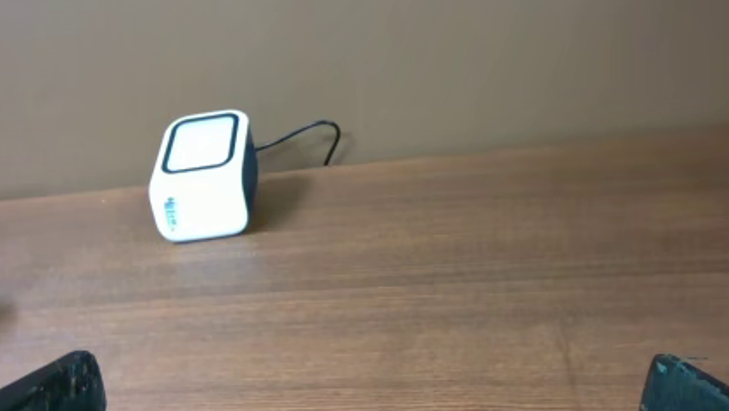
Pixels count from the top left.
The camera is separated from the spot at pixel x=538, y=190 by 0.522 meters.
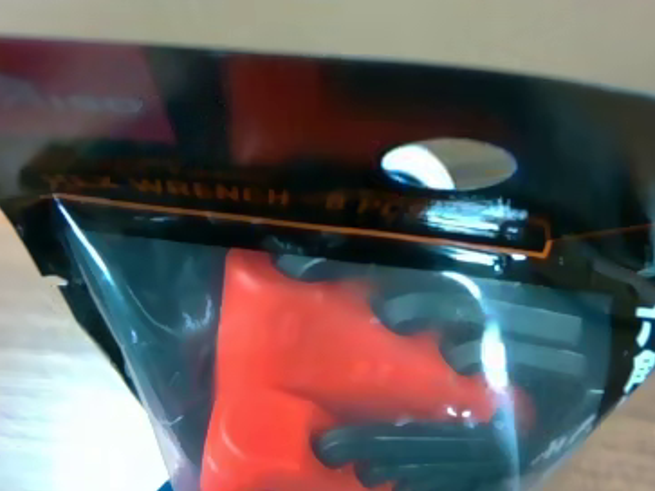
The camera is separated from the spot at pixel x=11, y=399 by 0.307 meters.
